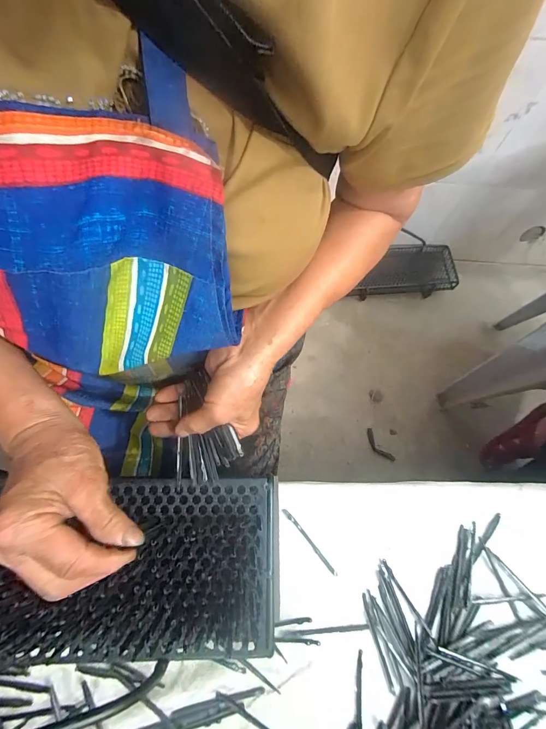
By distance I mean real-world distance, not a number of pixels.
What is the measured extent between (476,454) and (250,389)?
0.89 m

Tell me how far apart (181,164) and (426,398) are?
1.02 m

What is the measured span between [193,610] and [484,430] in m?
0.97

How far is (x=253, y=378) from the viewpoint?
0.911 ft

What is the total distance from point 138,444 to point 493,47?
1.573 ft

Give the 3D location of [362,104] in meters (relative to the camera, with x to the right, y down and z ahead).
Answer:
(0.047, -0.135, 0.168)

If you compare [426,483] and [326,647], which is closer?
[326,647]

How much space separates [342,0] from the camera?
0.430 feet

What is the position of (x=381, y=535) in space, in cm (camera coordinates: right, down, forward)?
(12.6, 20.0, 37.9)

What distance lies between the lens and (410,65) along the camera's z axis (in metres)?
0.16

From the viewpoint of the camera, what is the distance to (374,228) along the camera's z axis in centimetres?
31.0

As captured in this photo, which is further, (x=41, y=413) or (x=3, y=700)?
(x=3, y=700)

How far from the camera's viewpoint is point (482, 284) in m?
1.21

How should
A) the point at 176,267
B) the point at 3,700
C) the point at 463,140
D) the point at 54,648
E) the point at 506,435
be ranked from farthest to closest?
the point at 506,435, the point at 3,700, the point at 54,648, the point at 463,140, the point at 176,267

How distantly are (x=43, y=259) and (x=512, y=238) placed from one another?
136.4cm

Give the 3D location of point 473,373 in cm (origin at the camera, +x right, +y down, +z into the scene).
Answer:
(50.8, 2.3, 82.4)

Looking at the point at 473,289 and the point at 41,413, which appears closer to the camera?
the point at 41,413

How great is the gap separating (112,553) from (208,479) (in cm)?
10.9

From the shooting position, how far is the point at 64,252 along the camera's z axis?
0.16m

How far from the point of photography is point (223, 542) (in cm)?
29.9

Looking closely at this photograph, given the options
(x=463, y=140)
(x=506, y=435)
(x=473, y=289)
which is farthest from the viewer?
(x=473, y=289)

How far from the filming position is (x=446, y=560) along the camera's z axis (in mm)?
370

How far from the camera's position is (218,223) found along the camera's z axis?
0.18 meters
